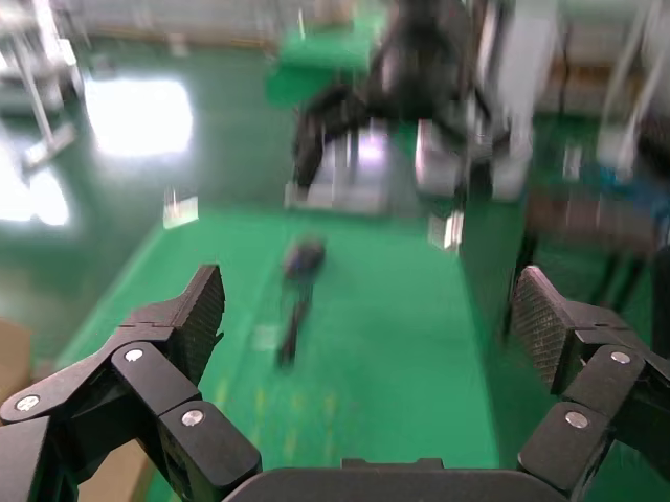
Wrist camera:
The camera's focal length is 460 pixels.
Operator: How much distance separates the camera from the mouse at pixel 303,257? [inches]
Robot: Approximately 24.7 in
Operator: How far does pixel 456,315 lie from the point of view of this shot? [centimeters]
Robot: Approximately 56.5 cm
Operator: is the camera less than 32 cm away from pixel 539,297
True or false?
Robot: True
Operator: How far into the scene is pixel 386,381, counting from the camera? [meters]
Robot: Approximately 0.504 m
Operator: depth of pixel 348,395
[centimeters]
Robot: Approximately 49.4 cm
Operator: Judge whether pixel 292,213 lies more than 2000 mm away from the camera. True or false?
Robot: False
